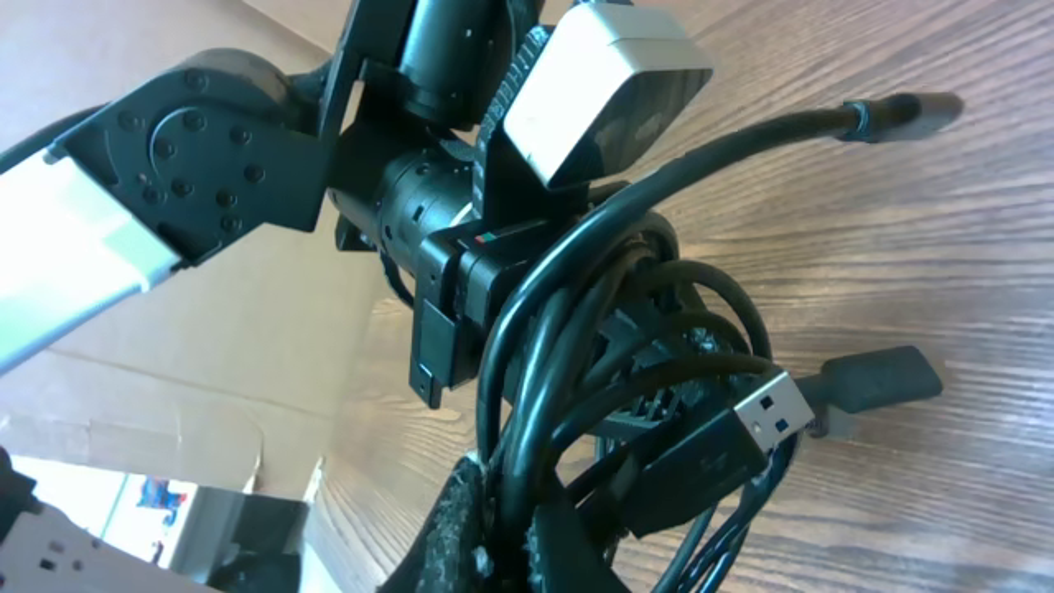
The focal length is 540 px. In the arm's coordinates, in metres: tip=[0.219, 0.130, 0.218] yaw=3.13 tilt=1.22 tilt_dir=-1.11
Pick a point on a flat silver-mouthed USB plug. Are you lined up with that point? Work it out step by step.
Flat silver-mouthed USB plug: at (766, 404)
Going straight down, the gripper lands at: (965, 572)
Error right in the image ≈ 0.014 m (as if seen from straight overhead; perspective puts the point's pixel left of the landing spot)
Error up in the image ≈ 0.030 m
Image right, in the arm's axes = (cos(yaw), sin(yaw)) = (cos(3.13), sin(3.13)) = (-1.000, 0.012)
Image up, in the arm's axes = (-sin(yaw), cos(yaw)) = (-0.012, -1.000)
Move = error right * image right + error up * image up = 0.014 * (-1.000, 0.012) + 0.030 * (-0.012, -1.000) = (-0.014, -0.030) m
Target = tip + move = (0.219, 0.130) + (-0.014, -0.030) = (0.205, 0.100) m
Length of the move = sqrt((-0.014)^2 + (-0.030)^2) = 0.033 m
Lined up (within 0.02 m)? 0.033 >= 0.02, so no
